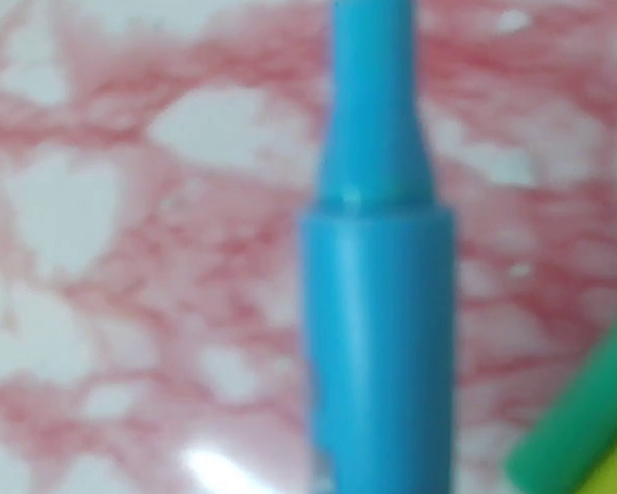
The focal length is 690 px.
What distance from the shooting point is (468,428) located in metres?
0.142

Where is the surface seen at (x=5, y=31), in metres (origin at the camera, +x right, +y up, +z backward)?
(-0.126, 0.087, -0.249)

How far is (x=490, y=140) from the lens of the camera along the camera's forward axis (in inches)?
5.91

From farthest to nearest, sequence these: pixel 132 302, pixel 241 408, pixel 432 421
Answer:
pixel 132 302 → pixel 241 408 → pixel 432 421

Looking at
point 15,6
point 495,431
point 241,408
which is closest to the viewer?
point 495,431

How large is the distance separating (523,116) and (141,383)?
0.122 metres

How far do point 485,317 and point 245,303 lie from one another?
0.198 ft

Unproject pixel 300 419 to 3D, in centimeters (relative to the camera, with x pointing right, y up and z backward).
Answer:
(-0.2, -4.1, -16.1)

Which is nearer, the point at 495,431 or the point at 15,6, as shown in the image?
the point at 495,431

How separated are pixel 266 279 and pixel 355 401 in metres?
0.112

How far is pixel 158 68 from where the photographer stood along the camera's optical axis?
0.201 m

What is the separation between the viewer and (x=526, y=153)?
5.74 inches

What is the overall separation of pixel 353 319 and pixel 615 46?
0.379ft

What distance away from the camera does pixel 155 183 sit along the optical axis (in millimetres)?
193

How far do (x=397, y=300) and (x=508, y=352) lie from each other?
0.298 ft

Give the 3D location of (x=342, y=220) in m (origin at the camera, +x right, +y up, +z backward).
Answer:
(0.003, 0.002, -0.059)

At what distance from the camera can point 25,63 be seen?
9.31 inches

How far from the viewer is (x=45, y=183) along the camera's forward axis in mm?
218

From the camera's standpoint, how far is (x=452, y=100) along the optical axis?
6.14 inches

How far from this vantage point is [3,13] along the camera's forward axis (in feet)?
0.829

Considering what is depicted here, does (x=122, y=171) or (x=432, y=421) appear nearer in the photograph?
(x=432, y=421)

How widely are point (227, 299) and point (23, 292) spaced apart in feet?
0.280

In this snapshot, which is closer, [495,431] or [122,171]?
[495,431]
